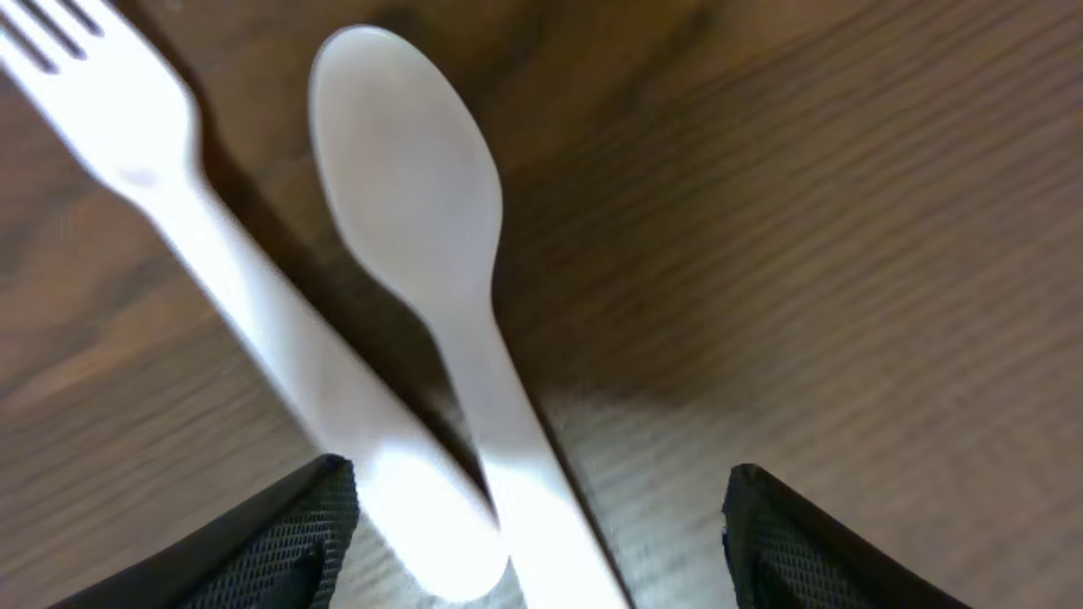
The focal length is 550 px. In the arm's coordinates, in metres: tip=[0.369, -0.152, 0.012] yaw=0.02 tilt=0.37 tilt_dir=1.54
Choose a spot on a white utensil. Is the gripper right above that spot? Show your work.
White utensil: pixel (408, 170)
Going straight down, the gripper lands at: (534, 457)
Offset right in the picture ≈ -0.027 m
Offset up in the picture ≈ 0.061 m
Picture right, in the arm's axes = (cos(yaw), sin(yaw)) = (cos(0.02), sin(0.02)) = (1.000, 0.020)
Picture up, in the arm's axes = (-sin(yaw), cos(yaw)) = (-0.020, 1.000)
Move = offset right * picture right + offset up * picture up = -0.027 * (1.000, 0.020) + 0.061 * (-0.020, 1.000) = (-0.028, 0.060) m
Goal = tip + move = (0.369, -0.152) + (-0.028, 0.060) = (0.341, -0.092) m
Distance to move = sqrt((-0.028)^2 + 0.060^2) = 0.066 m
Lined up (within 0.02 m)? 0.066 >= 0.02, so no
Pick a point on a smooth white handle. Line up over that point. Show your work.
Smooth white handle: pixel (423, 504)
Going straight down, the gripper lands at: (534, 457)
Offset right in the picture ≈ -0.024 m
Offset up in the picture ≈ -0.011 m
Picture right, in the arm's axes = (cos(yaw), sin(yaw)) = (cos(0.02), sin(0.02)) = (1.000, 0.020)
Picture up, in the arm's axes = (-sin(yaw), cos(yaw)) = (-0.020, 1.000)
Move = offset right * picture right + offset up * picture up = -0.024 * (1.000, 0.020) + (-0.011) * (-0.020, 1.000) = (-0.024, -0.011) m
Goal = tip + move = (0.369, -0.152) + (-0.024, -0.011) = (0.345, -0.163) m
Distance to move = sqrt((-0.024)^2 + (-0.011)^2) = 0.026 m
Lined up before moving (within 0.02 m)? 0.026 >= 0.02, so no
